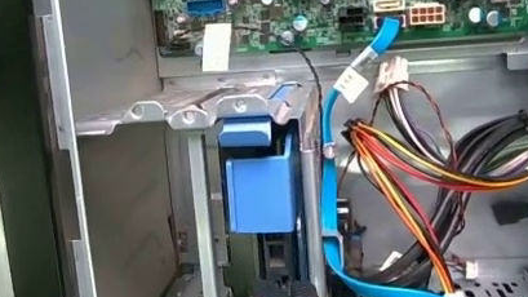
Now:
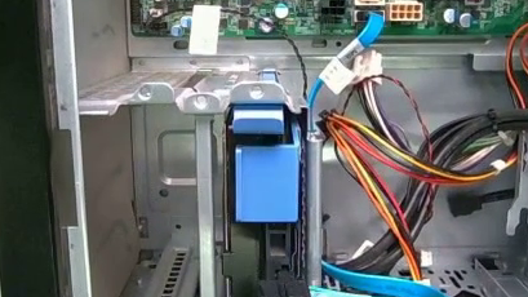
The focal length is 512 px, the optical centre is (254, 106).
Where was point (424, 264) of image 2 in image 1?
[469, 276]
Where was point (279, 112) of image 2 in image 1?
[266, 125]
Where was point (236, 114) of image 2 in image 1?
[225, 128]
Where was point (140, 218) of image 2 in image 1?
[179, 233]
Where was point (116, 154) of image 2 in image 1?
[148, 171]
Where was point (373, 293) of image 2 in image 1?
out of view
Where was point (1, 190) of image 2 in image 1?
[10, 207]
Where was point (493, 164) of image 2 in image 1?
out of view
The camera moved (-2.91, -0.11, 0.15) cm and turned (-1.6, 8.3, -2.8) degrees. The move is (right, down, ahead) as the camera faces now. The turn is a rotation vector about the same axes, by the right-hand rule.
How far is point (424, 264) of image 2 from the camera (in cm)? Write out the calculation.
In image 1: (469, 276)
Lens distortion: small
With the camera's turn undone = (469, 276) rotated by (1.6, -8.3, 2.8) degrees = (377, 261)
Shift in x = 377 - 424 = -47 px
Pixels from centre = 377 - 254 = 123 px
Depth = (focal length * move right - pixels from centre * move ahead) / shift = (512 * (-2.91) - 123 * 0.15) / (-47) = (-1489.92 - 18.45) / (-47) = -1508.37 / (-47) = 32.1 cm
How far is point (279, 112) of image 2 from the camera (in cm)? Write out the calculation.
In image 1: (266, 125)
Lens distortion: small
With the camera's turn undone = (266, 125) rotated by (1.6, -8.3, 2.8) degrees = (191, 110)
Shift in x = 191 - 279 = -88 px
Pixels from centre = 191 - 254 = -63 px
Depth = (focal length * move right - pixels from centre * move ahead) / shift = (512 * (-2.91) - (-63) * 0.15) / (-88) = (-1489.92 - (-9.45)) / (-88) = -1480.47 / (-88) = 16.8 cm
